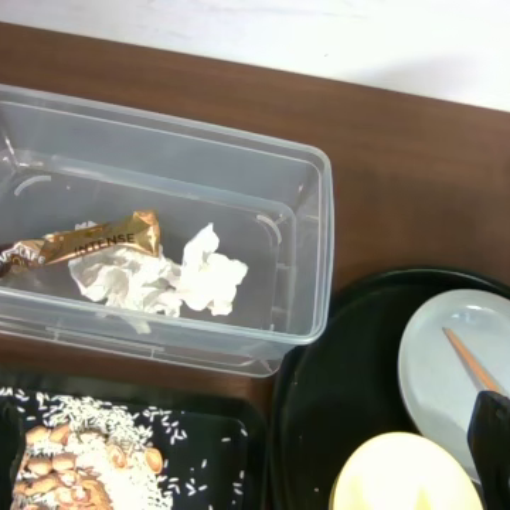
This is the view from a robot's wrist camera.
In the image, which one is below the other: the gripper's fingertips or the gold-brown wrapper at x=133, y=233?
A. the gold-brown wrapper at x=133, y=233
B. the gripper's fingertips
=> B
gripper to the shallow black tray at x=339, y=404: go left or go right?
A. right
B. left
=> A
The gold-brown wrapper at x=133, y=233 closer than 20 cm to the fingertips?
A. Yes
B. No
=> B
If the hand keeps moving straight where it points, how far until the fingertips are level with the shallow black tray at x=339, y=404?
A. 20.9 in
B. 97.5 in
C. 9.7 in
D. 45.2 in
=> C
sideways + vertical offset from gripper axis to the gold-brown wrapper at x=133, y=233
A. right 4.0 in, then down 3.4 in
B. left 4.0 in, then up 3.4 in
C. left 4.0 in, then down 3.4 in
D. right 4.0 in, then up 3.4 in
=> C
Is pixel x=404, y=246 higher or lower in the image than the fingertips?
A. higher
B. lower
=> A
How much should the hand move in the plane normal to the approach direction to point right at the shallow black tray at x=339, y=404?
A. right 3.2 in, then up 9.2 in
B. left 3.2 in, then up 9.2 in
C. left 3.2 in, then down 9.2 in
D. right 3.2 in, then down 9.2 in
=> D
